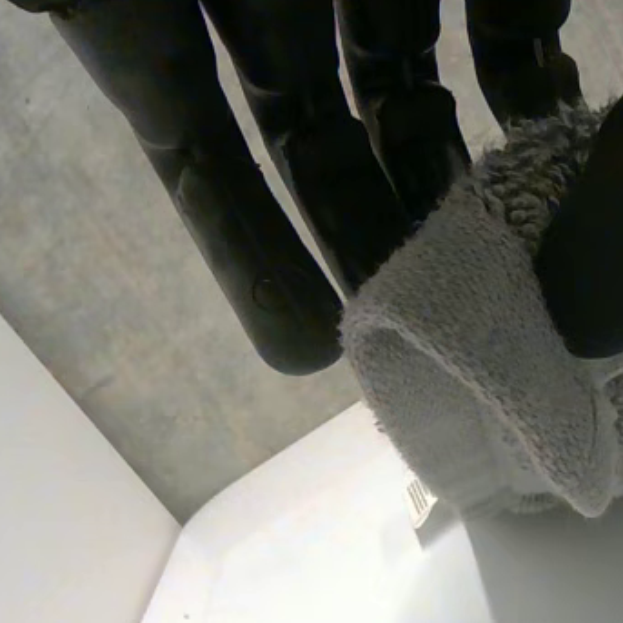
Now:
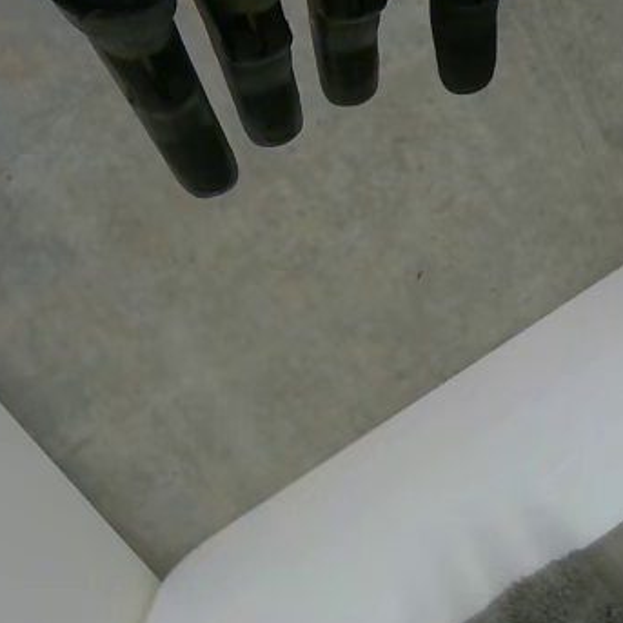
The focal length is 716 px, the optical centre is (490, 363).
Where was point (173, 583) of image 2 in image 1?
[194, 526]
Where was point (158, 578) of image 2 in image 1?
[180, 523]
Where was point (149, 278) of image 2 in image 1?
[171, 210]
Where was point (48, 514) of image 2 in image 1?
[67, 450]
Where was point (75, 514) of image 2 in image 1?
[94, 453]
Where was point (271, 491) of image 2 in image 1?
[295, 436]
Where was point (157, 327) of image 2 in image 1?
[178, 262]
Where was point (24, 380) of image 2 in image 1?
[43, 315]
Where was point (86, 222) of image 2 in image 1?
[106, 149]
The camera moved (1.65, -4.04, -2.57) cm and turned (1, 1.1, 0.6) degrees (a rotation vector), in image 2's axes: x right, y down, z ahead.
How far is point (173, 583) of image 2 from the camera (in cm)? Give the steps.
In image 1: (194, 526)
Lens distortion: small
Without the rotation = (194, 526) rotated by (-1, -1.1, -0.6) degrees = (178, 544)
Shift in y = 544 − 583 = -39 px
Pixels from centre = 544 − 363 = 181 px
Depth = (focal length × move down − pixels from centre × move ahead) ÷ shift = (716 × (-4.04) − 181 × (-2.57)) ÷ (-39) = (-2892.64 − (-465.17)) ÷ (-39) = -2427.47 ÷ (-39) = 62.2 cm
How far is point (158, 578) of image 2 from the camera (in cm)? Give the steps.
In image 1: (180, 523)
Lens distortion: small
Without the rotation = (180, 523) rotated by (-1, -1.1, -0.6) degrees = (164, 541)
Shift in y = 541 − 578 = -37 px
Pixels from centre = 541 − 363 = 178 px
Depth = (focal length × move down − pixels from centre × move ahead) ÷ shift = (716 × (-4.04) − 178 × (-2.57)) ÷ (-37) = (-2892.64 − (-457.46)) ÷ (-37) = -2435.18 ÷ (-37) = 65.8 cm
